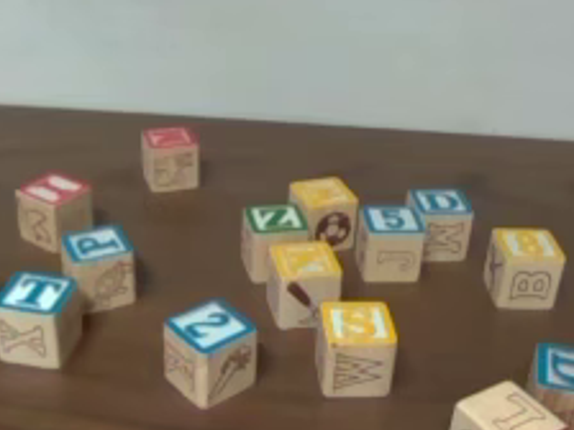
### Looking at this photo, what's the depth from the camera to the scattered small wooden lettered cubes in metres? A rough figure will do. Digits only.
0.35

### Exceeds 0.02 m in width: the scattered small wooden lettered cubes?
yes

